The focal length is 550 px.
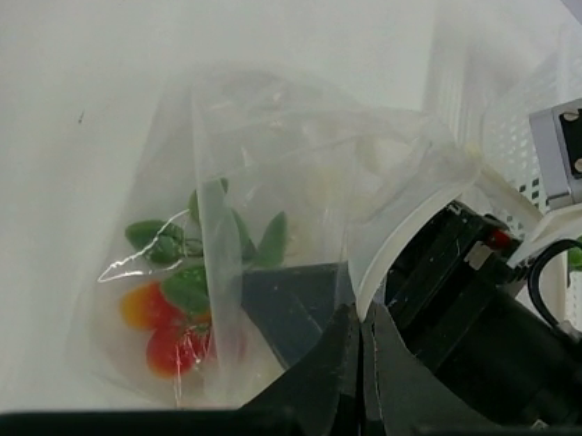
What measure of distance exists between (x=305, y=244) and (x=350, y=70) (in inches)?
5.69

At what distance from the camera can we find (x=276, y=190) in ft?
1.128

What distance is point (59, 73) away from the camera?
283 millimetres

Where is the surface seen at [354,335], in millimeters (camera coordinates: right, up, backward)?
(14, -25, -115)

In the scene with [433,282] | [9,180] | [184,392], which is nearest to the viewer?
[433,282]

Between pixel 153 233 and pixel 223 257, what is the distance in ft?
0.129

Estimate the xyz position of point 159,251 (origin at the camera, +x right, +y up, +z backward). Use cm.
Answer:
(-6.7, -1.8, -29.2)

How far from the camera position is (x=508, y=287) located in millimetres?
200

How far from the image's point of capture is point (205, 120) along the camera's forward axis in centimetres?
32.6

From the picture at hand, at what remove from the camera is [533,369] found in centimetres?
18.8

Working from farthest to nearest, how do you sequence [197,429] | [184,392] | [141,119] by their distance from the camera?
[141,119], [184,392], [197,429]

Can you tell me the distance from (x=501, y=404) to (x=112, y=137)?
22.5 cm

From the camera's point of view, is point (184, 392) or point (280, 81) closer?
point (184, 392)

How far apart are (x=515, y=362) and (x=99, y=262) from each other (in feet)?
0.642

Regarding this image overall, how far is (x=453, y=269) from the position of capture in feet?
0.636

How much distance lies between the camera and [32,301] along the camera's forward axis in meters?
0.253

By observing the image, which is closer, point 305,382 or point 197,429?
point 197,429

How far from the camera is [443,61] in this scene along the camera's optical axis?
1.590 feet

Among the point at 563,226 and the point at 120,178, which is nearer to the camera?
the point at 563,226

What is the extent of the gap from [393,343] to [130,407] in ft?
0.643

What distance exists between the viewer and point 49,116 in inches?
10.86

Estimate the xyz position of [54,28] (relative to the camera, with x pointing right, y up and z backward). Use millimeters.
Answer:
(-115, 93, -287)
